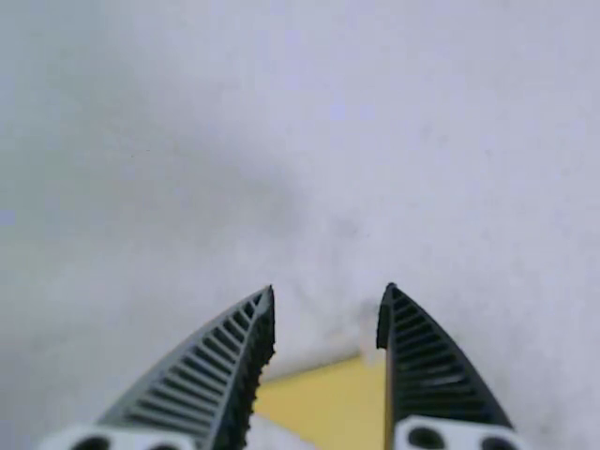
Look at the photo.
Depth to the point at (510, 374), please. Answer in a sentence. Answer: The point at (510, 374) appears at a camera distance of 17.4 centimeters.
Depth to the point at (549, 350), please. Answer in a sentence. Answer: The point at (549, 350) appears at a camera distance of 17.6 centimeters.
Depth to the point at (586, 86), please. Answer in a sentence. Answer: The point at (586, 86) appears at a camera distance of 17.9 centimeters.
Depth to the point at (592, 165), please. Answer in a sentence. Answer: The point at (592, 165) appears at a camera distance of 17.9 centimeters.
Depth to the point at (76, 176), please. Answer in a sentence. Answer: The point at (76, 176) appears at a camera distance of 16.5 centimeters.
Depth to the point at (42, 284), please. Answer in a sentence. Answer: The point at (42, 284) appears at a camera distance of 16.2 centimeters.
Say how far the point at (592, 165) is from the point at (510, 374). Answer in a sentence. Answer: The point at (592, 165) and the point at (510, 374) are 9.4 centimeters apart.
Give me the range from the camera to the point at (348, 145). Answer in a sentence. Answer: Looking through the camera, the point at (348, 145) is about 17.2 centimeters away.
